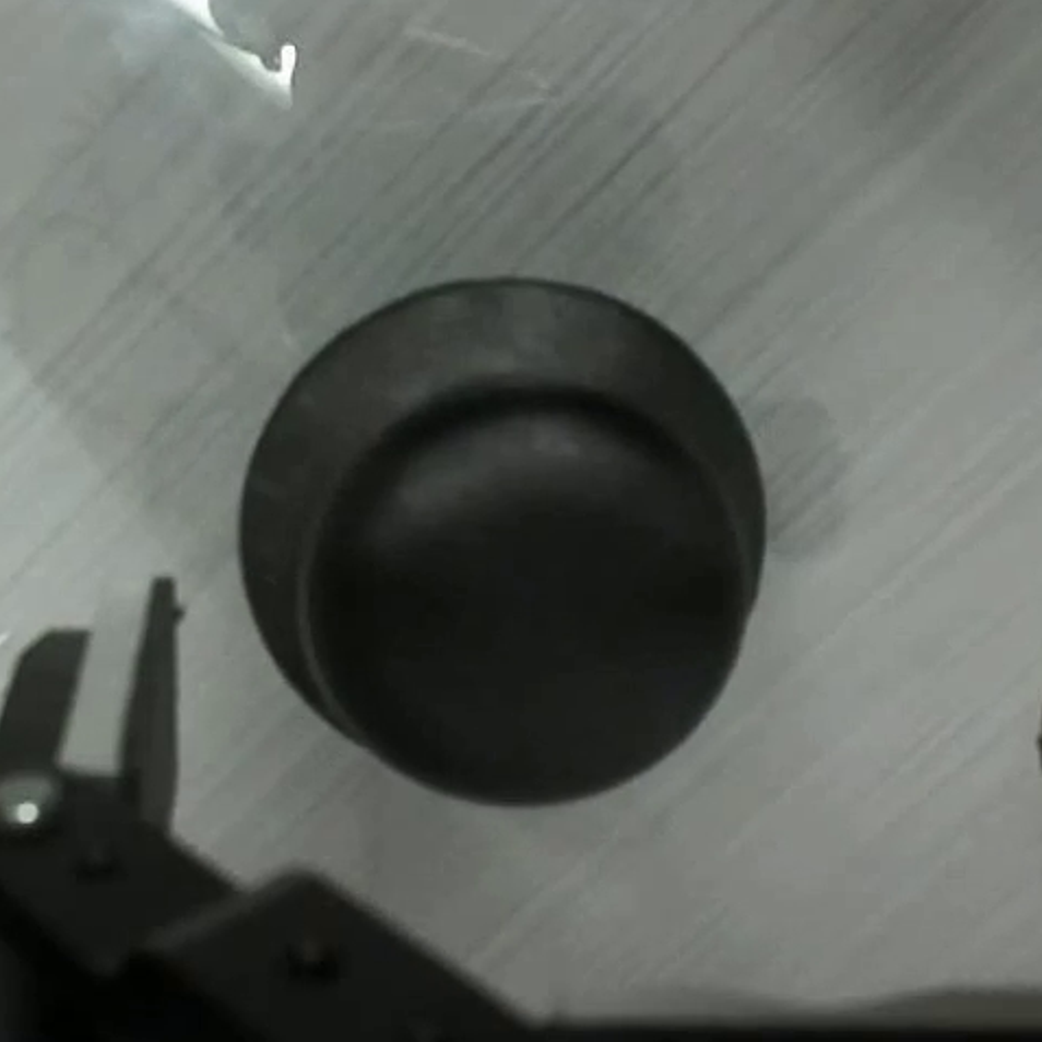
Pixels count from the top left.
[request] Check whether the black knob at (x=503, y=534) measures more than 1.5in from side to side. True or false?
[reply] True
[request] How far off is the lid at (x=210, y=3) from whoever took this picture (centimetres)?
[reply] ~20.5cm
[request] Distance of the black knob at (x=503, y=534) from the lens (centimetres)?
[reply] ~15.6cm
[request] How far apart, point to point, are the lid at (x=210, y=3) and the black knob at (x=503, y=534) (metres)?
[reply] ~0.088m
